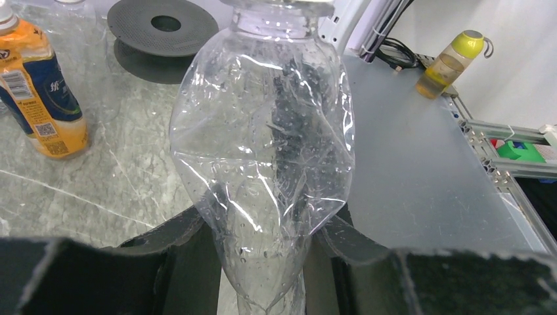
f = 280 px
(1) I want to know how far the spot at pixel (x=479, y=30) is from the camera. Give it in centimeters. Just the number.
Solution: 100.9
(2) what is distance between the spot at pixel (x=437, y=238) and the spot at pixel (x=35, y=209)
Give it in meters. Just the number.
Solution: 0.619
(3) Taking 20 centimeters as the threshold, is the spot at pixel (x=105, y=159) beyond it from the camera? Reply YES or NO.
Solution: YES
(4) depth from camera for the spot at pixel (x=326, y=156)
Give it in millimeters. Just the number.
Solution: 87
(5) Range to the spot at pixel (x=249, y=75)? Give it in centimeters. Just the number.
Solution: 8.1
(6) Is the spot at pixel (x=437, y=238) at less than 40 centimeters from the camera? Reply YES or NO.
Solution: NO
